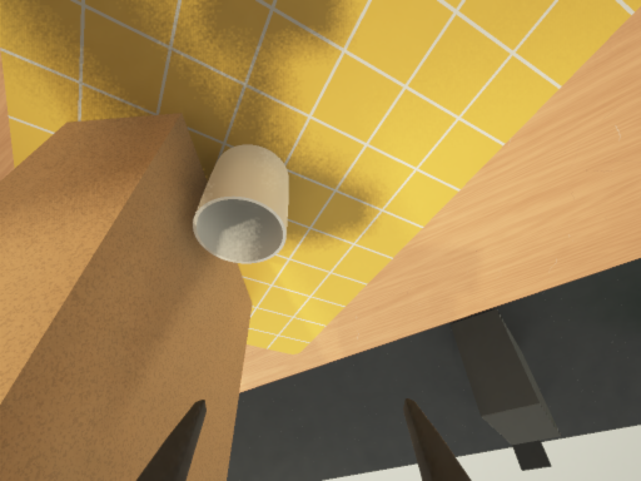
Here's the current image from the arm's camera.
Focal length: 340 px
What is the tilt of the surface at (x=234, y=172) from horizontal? 89 deg
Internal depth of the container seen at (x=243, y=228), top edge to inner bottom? 52mm
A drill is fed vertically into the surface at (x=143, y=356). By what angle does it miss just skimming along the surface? 0 deg
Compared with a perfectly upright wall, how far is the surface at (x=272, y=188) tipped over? 1 deg
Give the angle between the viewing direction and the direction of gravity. 45 deg
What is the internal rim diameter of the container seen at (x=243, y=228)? 48mm
